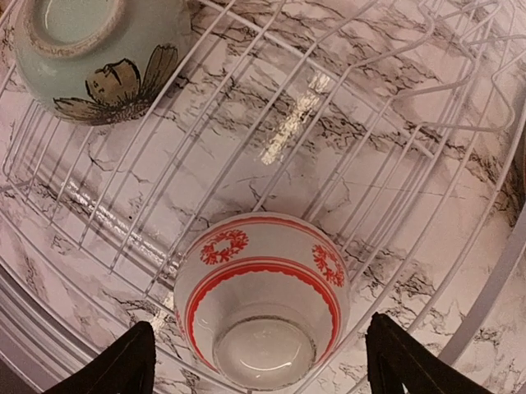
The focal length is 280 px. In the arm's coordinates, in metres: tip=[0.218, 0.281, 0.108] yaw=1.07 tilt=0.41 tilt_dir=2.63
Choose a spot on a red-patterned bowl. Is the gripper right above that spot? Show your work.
Red-patterned bowl: at (261, 290)
Where the gripper would land: (258, 315)
Error right in the image: about 0.002 m
Error up in the image: about 0.008 m
Image right, in the arm's axes = (cos(yaw), sin(yaw)) = (cos(1.07), sin(1.07)) = (0.480, 0.877)
Image up, in the arm's axes = (-sin(yaw), cos(yaw)) = (-0.877, 0.480)
Move = error right * image right + error up * image up = 0.002 * (0.480, 0.877) + 0.008 * (-0.877, 0.480) = (-0.006, 0.006) m
Goal = tip + move = (0.218, 0.281) + (-0.006, 0.006) = (0.212, 0.287) m
Distance to move = sqrt((-0.006)^2 + 0.006^2) = 0.008 m
Lined up (within 0.02 m)? 0.008 < 0.02, so yes
